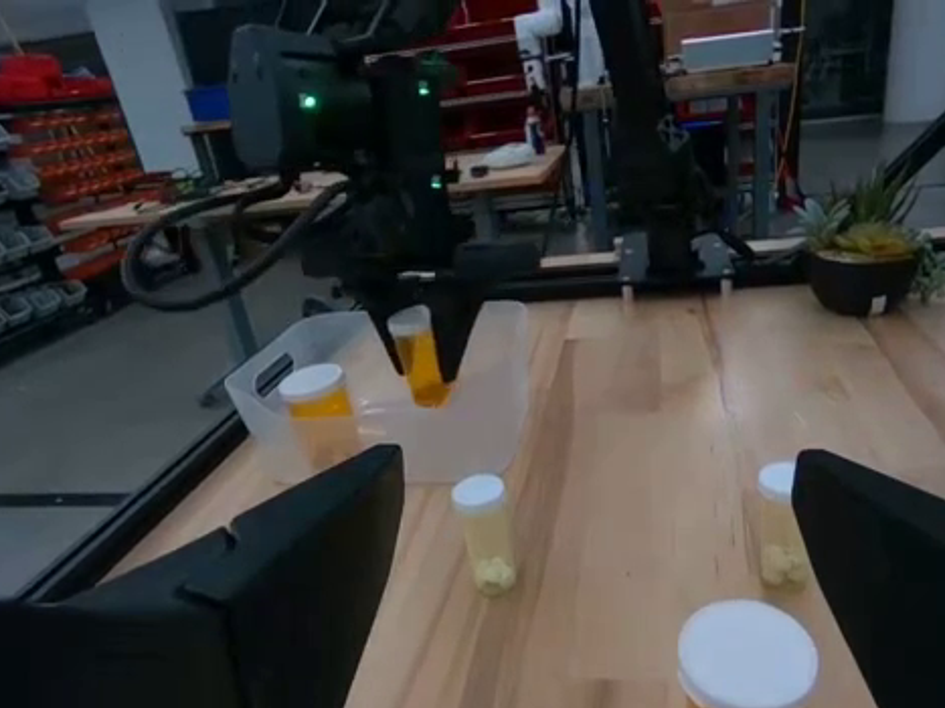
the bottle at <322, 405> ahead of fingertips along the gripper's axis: 0.32 m
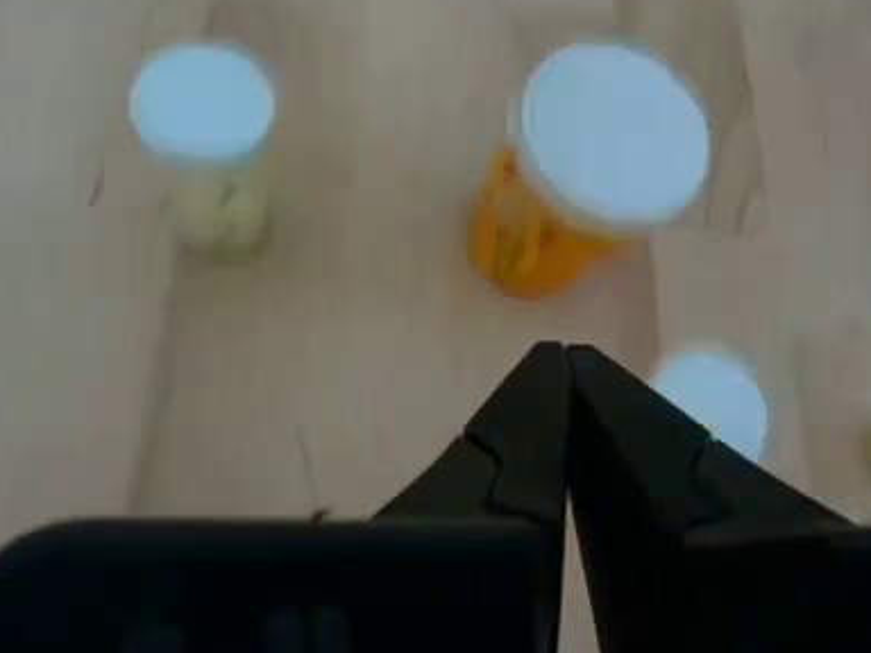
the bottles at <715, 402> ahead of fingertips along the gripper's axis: 0.04 m
